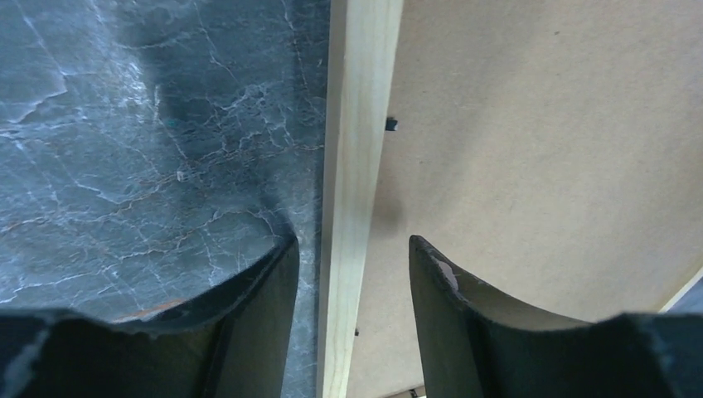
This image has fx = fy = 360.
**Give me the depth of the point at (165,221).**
12.5 cm

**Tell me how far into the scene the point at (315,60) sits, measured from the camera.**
10.8 cm

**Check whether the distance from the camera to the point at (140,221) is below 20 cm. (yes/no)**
yes

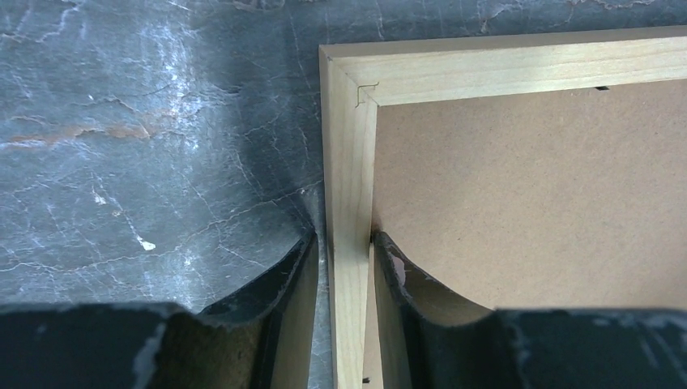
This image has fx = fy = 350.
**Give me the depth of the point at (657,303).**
24.7 cm

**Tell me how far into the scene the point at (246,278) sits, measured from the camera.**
15.8 cm

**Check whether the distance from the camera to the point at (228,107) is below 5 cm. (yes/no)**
no

